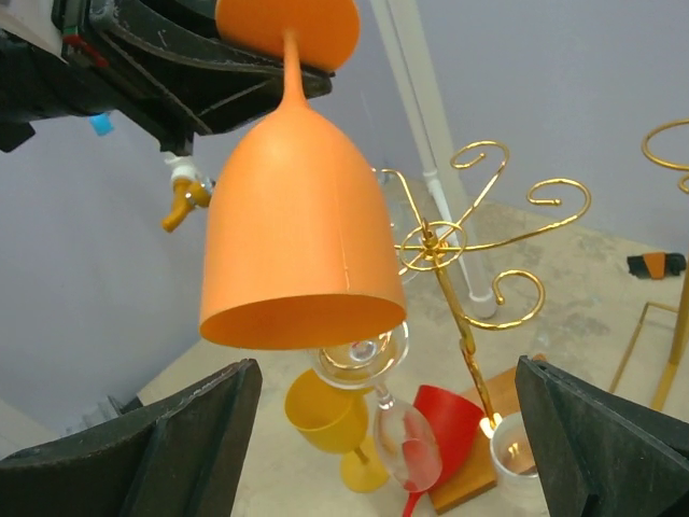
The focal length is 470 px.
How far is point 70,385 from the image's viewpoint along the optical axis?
824 mm

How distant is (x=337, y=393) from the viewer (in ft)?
1.761

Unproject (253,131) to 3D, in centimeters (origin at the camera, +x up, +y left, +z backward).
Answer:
(5.3, 3.8, -20.2)

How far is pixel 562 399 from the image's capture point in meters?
0.095

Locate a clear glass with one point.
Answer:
(405, 432)

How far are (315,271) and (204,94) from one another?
0.154 metres

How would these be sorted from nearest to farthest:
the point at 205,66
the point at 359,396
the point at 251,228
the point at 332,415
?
the point at 251,228
the point at 205,66
the point at 359,396
the point at 332,415

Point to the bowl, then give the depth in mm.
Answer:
(297, 238), 168 mm

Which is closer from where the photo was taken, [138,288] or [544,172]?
[544,172]

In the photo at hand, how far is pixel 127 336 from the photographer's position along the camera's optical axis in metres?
0.857

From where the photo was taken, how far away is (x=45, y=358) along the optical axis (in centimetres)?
78.8

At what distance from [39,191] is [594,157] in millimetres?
812

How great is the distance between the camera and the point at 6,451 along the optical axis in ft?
1.574

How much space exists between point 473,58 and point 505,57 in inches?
2.42

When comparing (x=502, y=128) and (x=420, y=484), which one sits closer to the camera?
(x=420, y=484)

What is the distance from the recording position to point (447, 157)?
1.731 ft

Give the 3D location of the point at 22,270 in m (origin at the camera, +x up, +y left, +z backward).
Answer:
(-0.018, 0.468, -0.731)

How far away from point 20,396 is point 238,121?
0.727 meters

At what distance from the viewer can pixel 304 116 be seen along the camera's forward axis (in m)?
0.202
